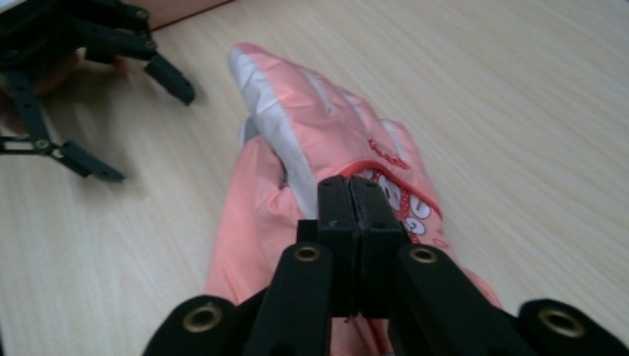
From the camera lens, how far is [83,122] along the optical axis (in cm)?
26.2

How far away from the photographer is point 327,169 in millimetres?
130

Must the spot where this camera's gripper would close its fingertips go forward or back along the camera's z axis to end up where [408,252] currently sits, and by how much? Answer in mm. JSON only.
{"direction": "back", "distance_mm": 40}

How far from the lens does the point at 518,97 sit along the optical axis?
272mm

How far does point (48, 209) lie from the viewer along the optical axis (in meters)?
0.226

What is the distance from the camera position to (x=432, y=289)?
6.0 cm

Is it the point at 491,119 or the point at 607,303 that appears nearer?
the point at 607,303

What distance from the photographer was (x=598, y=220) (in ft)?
0.721

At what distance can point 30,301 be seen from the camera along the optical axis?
197mm

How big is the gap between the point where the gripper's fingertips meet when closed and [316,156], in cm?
2.9

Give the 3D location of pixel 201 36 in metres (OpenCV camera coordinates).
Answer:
(-0.109, -0.136, 0.309)

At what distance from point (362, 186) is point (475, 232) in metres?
0.150

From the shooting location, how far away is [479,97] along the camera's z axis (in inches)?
10.70

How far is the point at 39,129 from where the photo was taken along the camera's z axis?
19.4 cm

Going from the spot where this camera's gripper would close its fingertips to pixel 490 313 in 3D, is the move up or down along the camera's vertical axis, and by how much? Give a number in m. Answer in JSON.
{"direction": "down", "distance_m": 0.016}

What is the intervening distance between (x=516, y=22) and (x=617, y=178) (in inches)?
6.93

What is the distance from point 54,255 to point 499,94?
0.357m

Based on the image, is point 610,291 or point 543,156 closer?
point 610,291

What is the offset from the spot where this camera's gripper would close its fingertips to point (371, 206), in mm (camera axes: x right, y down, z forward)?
(7, 1, -24)

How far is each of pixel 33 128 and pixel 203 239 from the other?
0.121 metres

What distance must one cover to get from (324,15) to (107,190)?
0.826 feet

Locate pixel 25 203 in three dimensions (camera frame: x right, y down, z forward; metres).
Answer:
(-0.206, 0.019, 0.228)

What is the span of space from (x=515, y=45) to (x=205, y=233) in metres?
0.321

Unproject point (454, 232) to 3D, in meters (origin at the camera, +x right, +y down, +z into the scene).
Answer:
(0.095, 0.037, 0.216)

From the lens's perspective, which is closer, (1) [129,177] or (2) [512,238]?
(2) [512,238]
